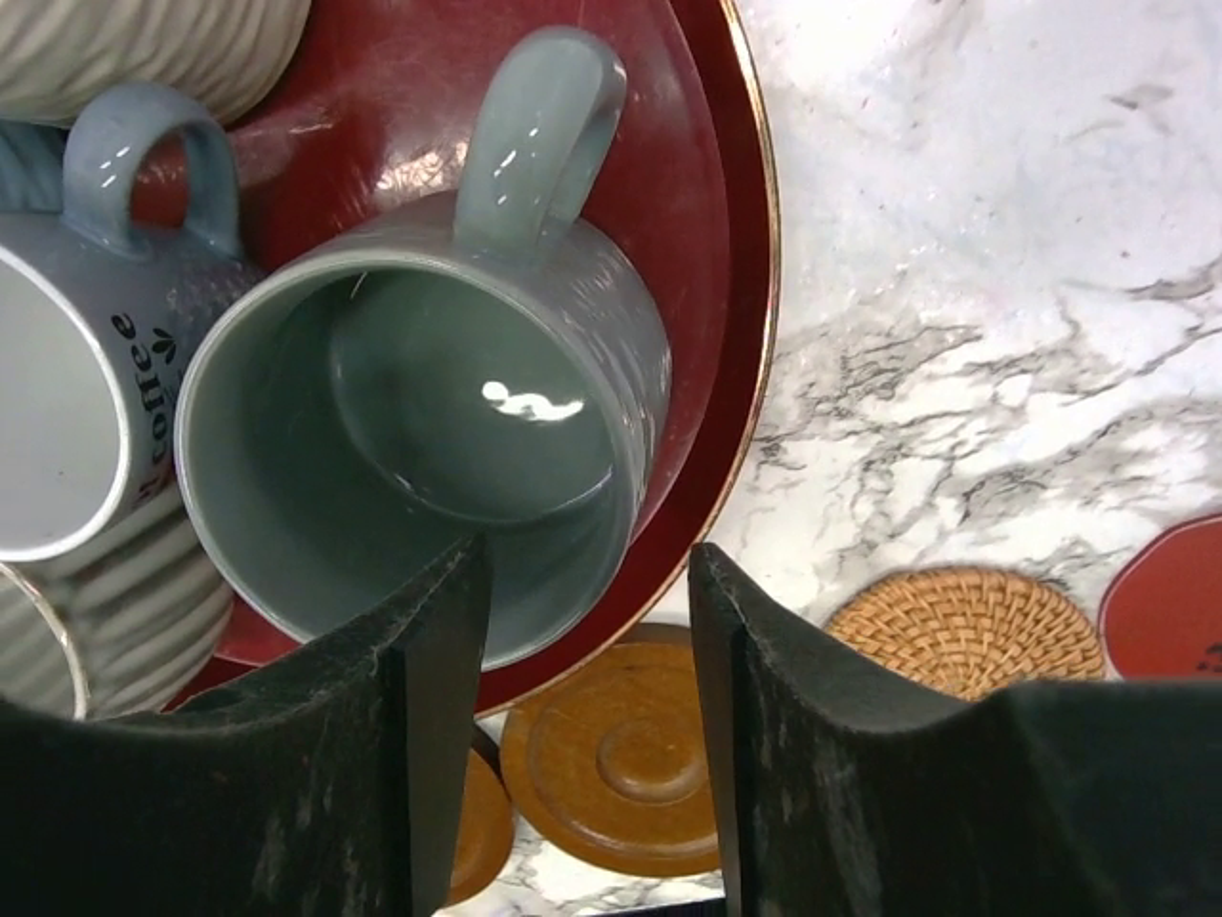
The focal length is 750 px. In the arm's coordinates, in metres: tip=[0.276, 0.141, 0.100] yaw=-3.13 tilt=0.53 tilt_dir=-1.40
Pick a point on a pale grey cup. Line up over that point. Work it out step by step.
Pale grey cup: pixel (111, 300)
Going straight down, the gripper lands at: (624, 435)
Gap right in the picture: about -0.089 m
Gap up in the picture: about 0.052 m
Picture right, in the arm's axes = (cos(yaw), sin(yaw)) = (cos(-3.13), sin(-3.13)) = (-1.000, -0.012)
Picture up, in the arm's axes = (-sin(yaw), cos(yaw)) = (0.012, -1.000)
Move = gap right * picture right + gap up * picture up = -0.089 * (-1.000, -0.012) + 0.052 * (0.012, -1.000) = (0.090, -0.051) m
Goal = tip + move = (0.276, 0.141) + (0.090, -0.051) = (0.366, 0.090) m
Length of the move = sqrt(0.090^2 + (-0.051)^2) = 0.103 m
Lined up before moving (within 0.02 m)? 0.103 >= 0.02, so no
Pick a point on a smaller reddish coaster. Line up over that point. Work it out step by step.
Smaller reddish coaster: pixel (1159, 616)
Going straight down, the gripper lands at: (624, 435)
Gap right in the picture: about 0.173 m
Gap up in the picture: about -0.062 m
Picture right, in the arm's axes = (cos(yaw), sin(yaw)) = (cos(-3.13), sin(-3.13)) = (-1.000, -0.012)
Picture up, in the arm's axes = (-sin(yaw), cos(yaw)) = (0.012, -1.000)
Move = gap right * picture right + gap up * picture up = 0.173 * (-1.000, -0.012) + (-0.062) * (0.012, -1.000) = (-0.174, 0.060) m
Goal = tip + move = (0.276, 0.141) + (-0.174, 0.060) = (0.102, 0.201) m
Length of the move = sqrt((-0.174)^2 + 0.060^2) = 0.184 m
Lined up before moving (within 0.02 m)? 0.184 >= 0.02, so no
